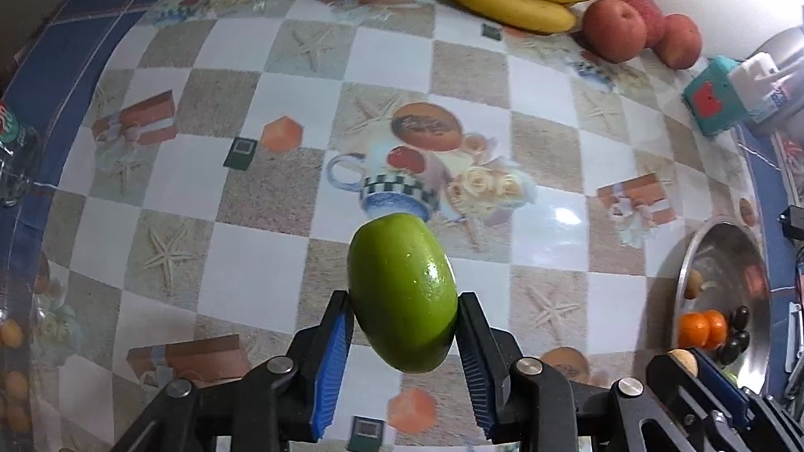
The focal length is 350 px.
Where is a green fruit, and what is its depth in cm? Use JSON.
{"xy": [398, 269], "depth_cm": 10.3}
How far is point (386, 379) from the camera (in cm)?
18.6
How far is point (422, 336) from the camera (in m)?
0.102
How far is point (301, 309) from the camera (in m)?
0.193
